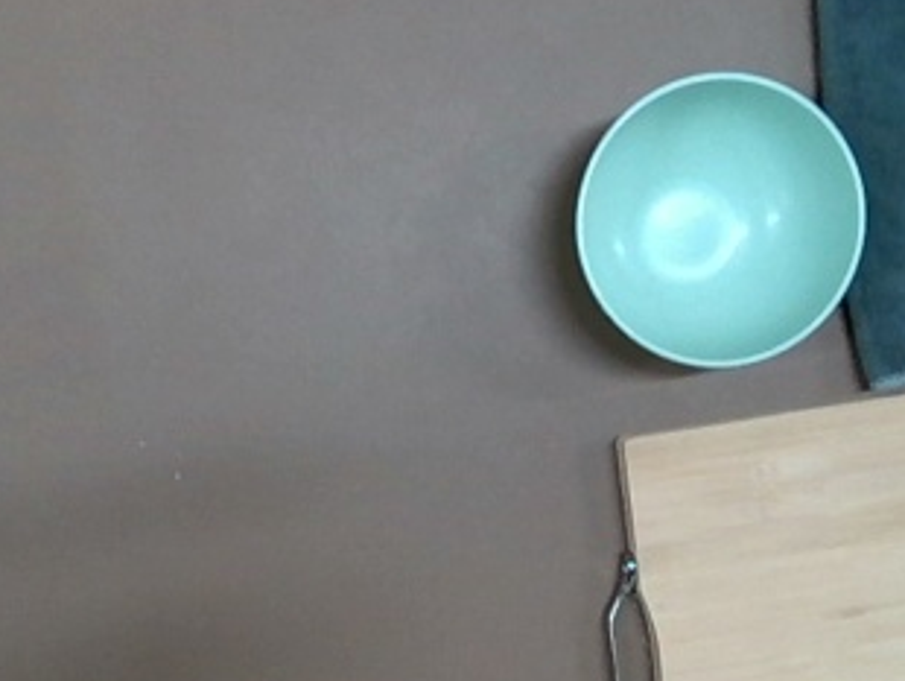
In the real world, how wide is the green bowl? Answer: 131 millimeters.
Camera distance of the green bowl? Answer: 560 millimeters.
